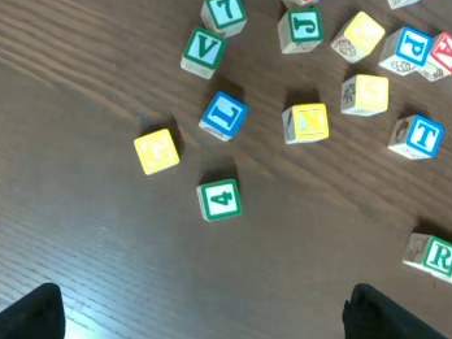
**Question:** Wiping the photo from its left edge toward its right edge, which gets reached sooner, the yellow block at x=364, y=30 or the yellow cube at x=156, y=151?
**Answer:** The yellow cube

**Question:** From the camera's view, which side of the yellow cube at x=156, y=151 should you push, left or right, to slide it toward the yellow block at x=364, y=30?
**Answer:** Left

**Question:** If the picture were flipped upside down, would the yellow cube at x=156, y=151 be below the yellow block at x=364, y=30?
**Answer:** No

